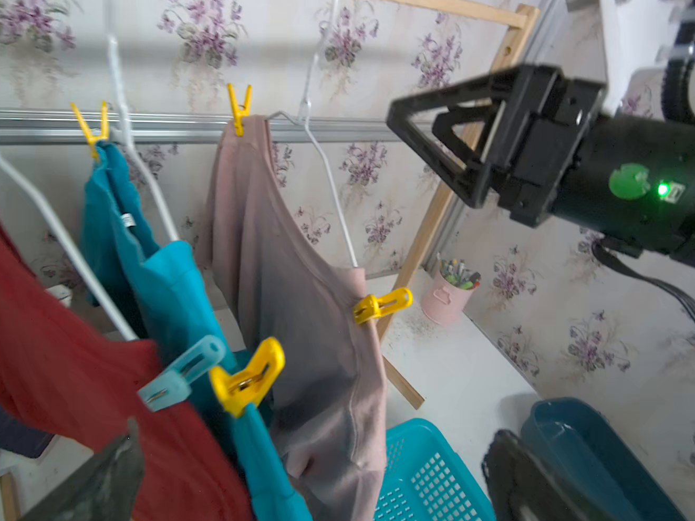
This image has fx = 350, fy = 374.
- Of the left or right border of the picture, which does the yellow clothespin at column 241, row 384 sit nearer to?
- left
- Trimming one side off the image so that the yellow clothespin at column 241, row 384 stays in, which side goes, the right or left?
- right
